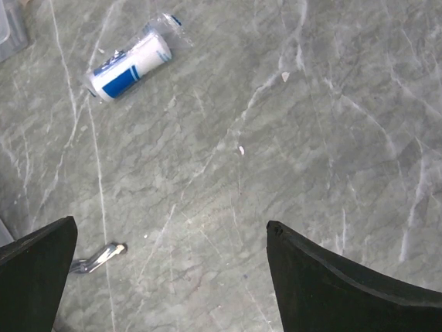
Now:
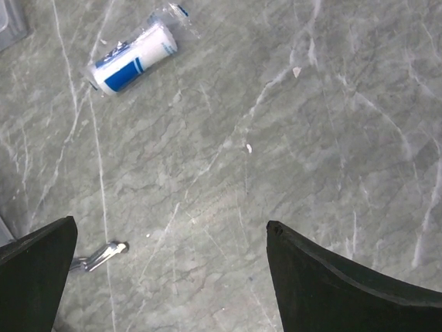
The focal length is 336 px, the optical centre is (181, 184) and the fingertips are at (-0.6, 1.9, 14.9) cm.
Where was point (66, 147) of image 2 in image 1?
[66, 152]
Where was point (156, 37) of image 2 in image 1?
[151, 46]
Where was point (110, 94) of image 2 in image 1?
[108, 100]
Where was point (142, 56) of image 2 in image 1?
[138, 64]
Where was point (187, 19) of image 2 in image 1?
[180, 28]
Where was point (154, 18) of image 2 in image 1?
[149, 28]
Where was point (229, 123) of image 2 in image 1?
[222, 126]
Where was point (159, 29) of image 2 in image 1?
[154, 37]
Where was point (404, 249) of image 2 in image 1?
[391, 244]
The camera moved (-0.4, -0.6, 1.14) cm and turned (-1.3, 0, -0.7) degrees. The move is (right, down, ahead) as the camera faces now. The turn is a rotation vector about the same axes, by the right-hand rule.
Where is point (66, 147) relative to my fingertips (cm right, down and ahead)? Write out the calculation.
Match in image 1: (66, 152)
Lens distortion: small
With the camera's turn undone = (66, 152) rotated by (1.3, 0, 0.7) degrees = (66, 143)
Shift in y = 143 − 147 = -4 px, too small to triangulate
Depth by eye ≈ 36.5 cm
Right of the camera = (x − centre x) × depth / focal length = (66 − 181) × 36.5 / 336 = -12.5 cm
Down from the camera = (y − centre y) × depth / focal length = (147 − 184) × 36.5 / 336 = -4.0 cm
Offset = (right, down, depth) − fingertips = (-12.5, -4.0, 36.5) − (-0.6, 1.9, 14.9) = (-11.9, -5.9, 21.6) cm
Between the fingers? no
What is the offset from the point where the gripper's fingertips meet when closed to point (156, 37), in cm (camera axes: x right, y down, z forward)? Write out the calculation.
Match in image 1: (151, 46)
Lens distortion: small
With the camera's turn undone = (151, 46) rotated by (1.3, 0, 0.7) degrees = (152, 37)
Shift in x = 152 − 156 = -4 px, too small to triangulate
Depth by eye ≈ 29.2 cm
Right of the camera = (x − centre x) × depth / focal length = (156 − 181) × 29.2 / 336 = -2.2 cm
Down from the camera = (y − centre y) × depth / focal length = (37 − 184) × 29.2 / 336 = -12.8 cm
Offset = (right, down, depth) − fingertips = (-2.2, -12.8, 29.2) − (-0.6, 1.9, 14.9) = (-1.6, -14.7, 14.3) cm
Between the fingers? no
